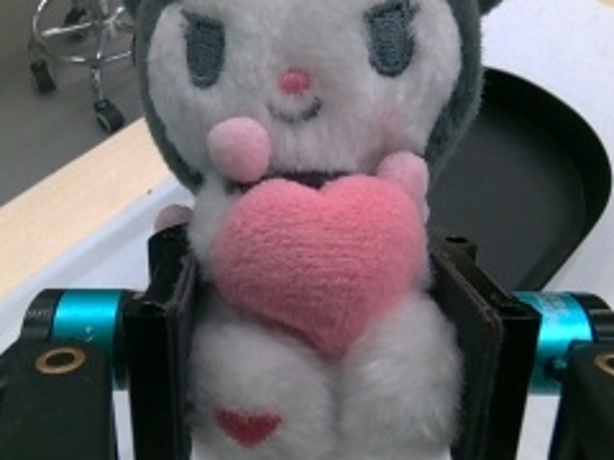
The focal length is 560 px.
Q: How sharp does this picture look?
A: Slightly soft and grainy
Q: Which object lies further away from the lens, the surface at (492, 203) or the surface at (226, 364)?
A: My answer is the surface at (492, 203).
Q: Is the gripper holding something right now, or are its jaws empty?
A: The jaws are closed around a soft toy, one on each side of it.
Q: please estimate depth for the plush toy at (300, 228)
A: The camera is 2.6 inches from the plush toy at (300, 228).
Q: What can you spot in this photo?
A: There's a grey and white plush toy with a pink heart, black gripper jaws with shiny blue parts, a black tray-like object, a pale table and the wheeled base of a chair or stool.
